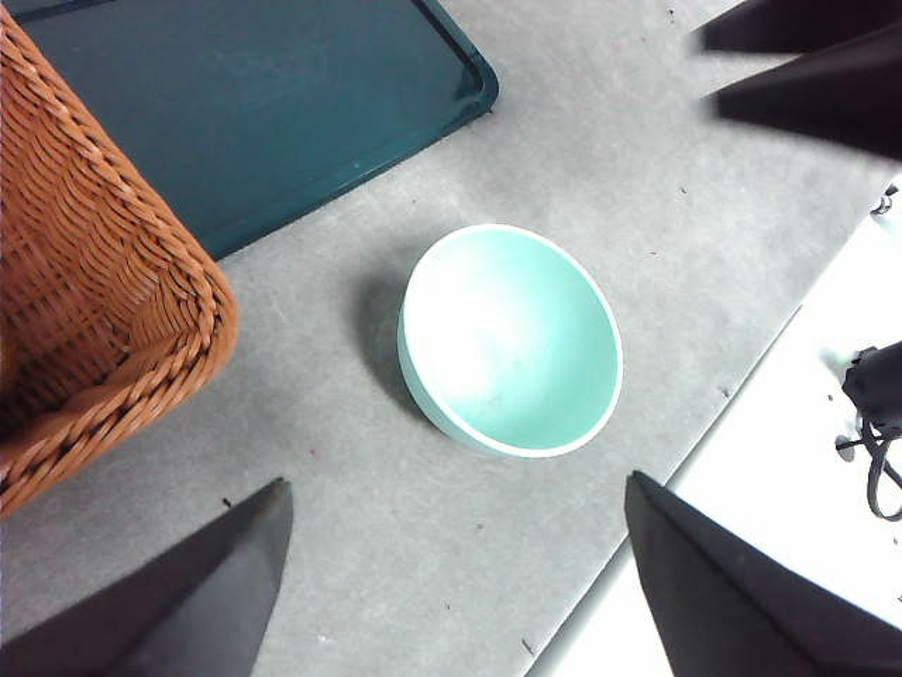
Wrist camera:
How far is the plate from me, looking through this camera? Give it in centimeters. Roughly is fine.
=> 35 centimetres
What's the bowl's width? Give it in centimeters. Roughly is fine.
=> 12 centimetres
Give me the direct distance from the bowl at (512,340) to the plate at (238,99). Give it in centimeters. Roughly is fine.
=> 20 centimetres
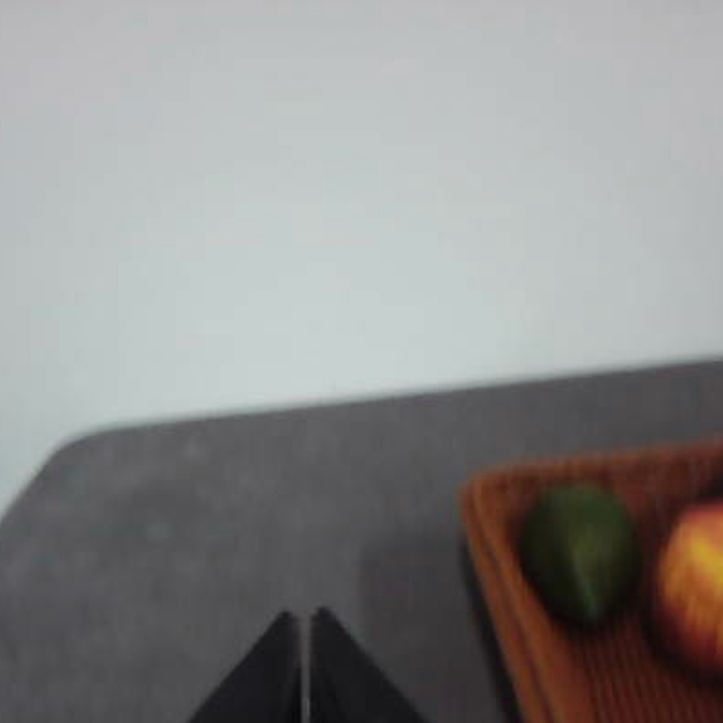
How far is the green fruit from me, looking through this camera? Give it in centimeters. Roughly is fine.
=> 39 centimetres
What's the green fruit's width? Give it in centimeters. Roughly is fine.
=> 5 centimetres
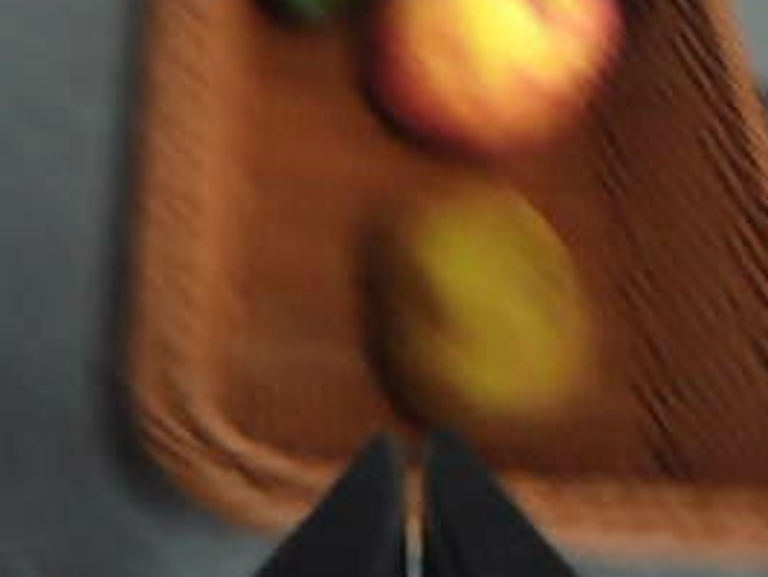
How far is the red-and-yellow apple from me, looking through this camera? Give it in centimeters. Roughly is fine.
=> 38 centimetres
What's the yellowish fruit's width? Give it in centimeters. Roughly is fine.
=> 6 centimetres
